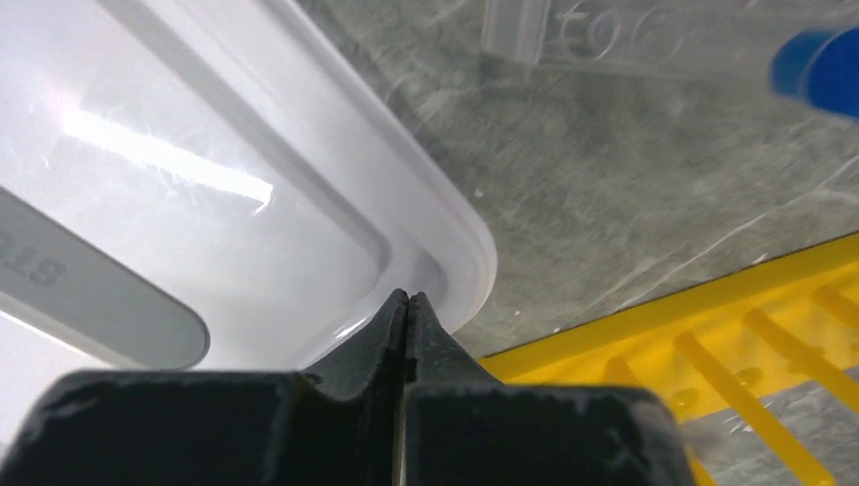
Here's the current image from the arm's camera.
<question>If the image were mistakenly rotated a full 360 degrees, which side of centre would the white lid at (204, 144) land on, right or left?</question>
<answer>Left</answer>
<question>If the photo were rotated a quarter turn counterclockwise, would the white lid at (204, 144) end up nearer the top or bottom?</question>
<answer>Bottom</answer>
